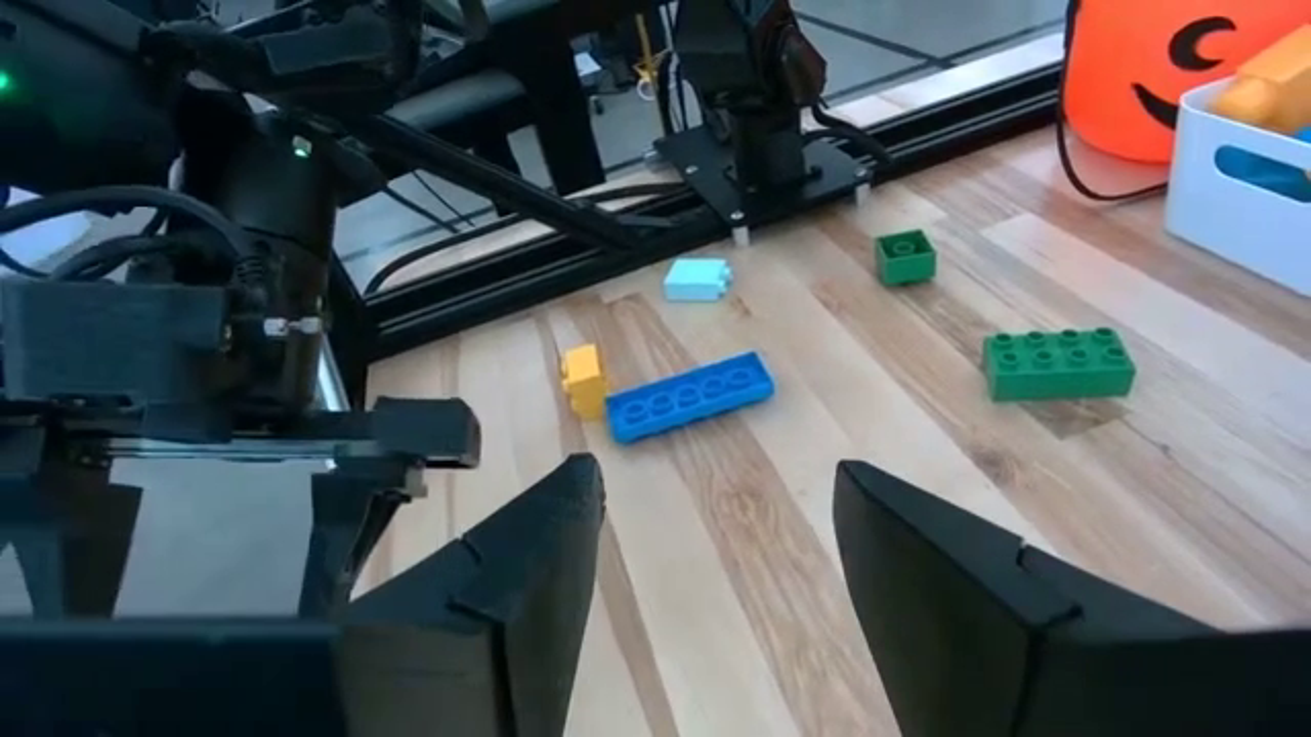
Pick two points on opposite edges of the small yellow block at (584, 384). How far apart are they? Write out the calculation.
Actual span ≈ 4.5 cm
Edges: (574, 348), (594, 419)
Span in the image = √((594 - 574)² + (419 - 348)²) = 74 px
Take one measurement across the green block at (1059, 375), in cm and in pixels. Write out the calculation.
Actual span ≈ 3.5 cm
Edges: (1057, 333), (1061, 398)
Span in the image = √((1061 - 1057)² + (398 - 333)²) = 65 px
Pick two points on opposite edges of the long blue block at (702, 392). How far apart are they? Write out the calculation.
Actual span ≈ 9.8 cm
Edges: (608, 423), (767, 372)
Span in the image = √((767 - 608)² + (423 - 372)²) = 167 px
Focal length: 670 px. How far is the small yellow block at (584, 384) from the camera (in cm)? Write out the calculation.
Depth = focal length × actual span / span in the image = 670 × 4.5 / 74 = 40.7 cm
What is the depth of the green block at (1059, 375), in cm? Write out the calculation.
Depth = focal length × actual span / span in the image = 670 × 3.5 / 65 = 36.1 cm
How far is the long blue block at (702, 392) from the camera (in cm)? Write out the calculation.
Depth = focal length × actual span / span in the image = 670 × 9.8 / 167 = 39.3 cm
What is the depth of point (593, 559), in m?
0.098
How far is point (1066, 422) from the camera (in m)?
0.334
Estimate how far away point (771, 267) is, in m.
0.498
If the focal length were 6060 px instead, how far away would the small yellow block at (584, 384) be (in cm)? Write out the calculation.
Depth = focal length × actual span / span in the image = 6060 × 4.5 / 74 = 368.5 cm
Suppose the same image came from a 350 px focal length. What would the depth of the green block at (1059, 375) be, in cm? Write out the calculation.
Depth = focal length × actual span / span in the image = 350 × 3.5 / 65 = 18.8 cm
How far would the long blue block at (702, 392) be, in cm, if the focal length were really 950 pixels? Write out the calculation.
Depth = focal length × actual span / span in the image = 950 × 9.8 / 167 = 55.7 cm
